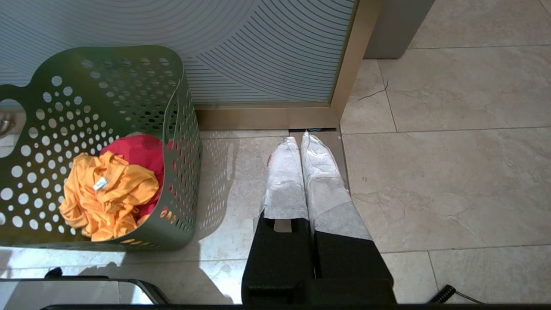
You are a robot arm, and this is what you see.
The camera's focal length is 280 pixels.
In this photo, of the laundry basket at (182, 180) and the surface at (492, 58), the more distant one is the surface at (492, 58).
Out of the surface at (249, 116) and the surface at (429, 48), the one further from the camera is the surface at (429, 48).
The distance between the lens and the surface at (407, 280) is 0.635 metres.
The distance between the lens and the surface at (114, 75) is 0.604 metres.
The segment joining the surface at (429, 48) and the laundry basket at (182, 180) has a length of 0.906 metres.
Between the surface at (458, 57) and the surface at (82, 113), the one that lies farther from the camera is the surface at (458, 57).
